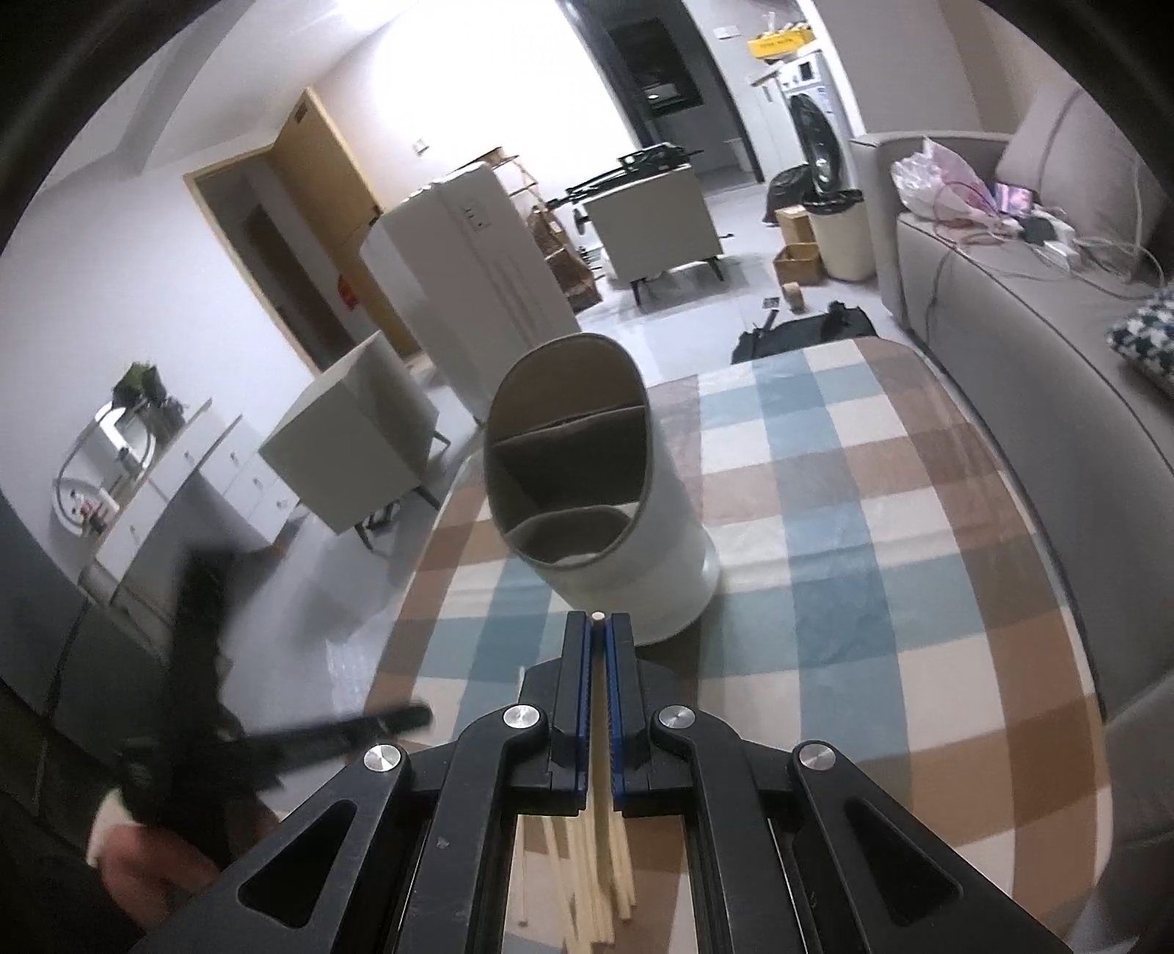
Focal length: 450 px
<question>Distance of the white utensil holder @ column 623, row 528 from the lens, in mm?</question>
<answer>Approximately 235 millimeters</answer>
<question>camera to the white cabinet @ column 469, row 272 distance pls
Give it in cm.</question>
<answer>Approximately 86.1 centimeters</answer>
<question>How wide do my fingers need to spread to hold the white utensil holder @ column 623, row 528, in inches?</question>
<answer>Approximately 4.3 inches</answer>
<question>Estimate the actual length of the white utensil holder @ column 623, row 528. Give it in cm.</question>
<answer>Approximately 20.2 centimeters</answer>
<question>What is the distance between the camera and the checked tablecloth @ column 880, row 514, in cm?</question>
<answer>Approximately 28.8 centimeters</answer>
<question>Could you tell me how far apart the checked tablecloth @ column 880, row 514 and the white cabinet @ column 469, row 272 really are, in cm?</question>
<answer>Approximately 91.9 centimeters</answer>
